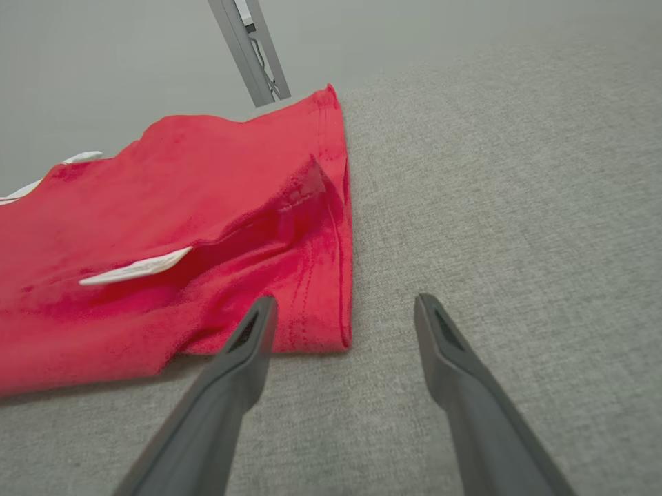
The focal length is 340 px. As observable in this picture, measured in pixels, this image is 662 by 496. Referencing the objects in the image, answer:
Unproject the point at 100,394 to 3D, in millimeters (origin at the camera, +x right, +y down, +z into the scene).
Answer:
(-93, 59, 134)

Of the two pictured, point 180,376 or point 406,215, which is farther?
point 406,215

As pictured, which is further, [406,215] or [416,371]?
[406,215]

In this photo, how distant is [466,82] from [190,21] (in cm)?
48.7

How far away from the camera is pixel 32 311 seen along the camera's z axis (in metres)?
0.166

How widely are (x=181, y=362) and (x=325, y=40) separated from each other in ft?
1.951

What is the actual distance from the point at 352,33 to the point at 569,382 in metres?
0.622

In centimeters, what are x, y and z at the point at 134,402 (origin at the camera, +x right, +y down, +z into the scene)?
(-7.6, 5.9, 12.7)

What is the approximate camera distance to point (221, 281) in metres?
0.147

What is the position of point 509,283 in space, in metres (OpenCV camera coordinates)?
(0.065, 0.013, 0.122)

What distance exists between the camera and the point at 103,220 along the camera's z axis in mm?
229

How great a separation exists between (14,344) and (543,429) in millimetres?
219

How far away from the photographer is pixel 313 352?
4.80 inches

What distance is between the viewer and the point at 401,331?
0.392ft

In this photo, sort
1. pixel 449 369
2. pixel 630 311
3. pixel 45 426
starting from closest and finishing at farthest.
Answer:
pixel 449 369 → pixel 630 311 → pixel 45 426

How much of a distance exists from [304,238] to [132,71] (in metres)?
0.607

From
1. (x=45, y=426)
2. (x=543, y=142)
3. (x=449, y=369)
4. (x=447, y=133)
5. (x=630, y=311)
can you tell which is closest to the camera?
(x=449, y=369)

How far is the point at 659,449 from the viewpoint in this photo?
80 millimetres

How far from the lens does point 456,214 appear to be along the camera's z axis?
15.2cm

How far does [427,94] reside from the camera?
0.247m

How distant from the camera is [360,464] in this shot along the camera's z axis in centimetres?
9.5

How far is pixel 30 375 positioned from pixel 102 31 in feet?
1.970

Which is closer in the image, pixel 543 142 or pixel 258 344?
pixel 258 344
